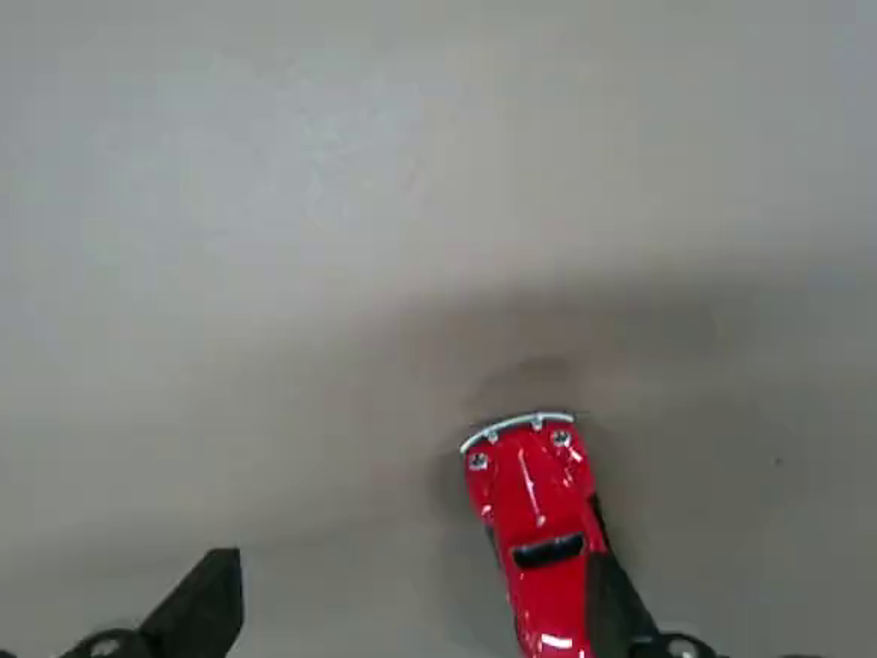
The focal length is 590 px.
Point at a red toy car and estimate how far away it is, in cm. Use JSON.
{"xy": [527, 467], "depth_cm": 20.6}
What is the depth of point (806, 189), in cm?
20.3
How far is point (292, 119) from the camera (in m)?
0.208
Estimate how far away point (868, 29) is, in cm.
19.2
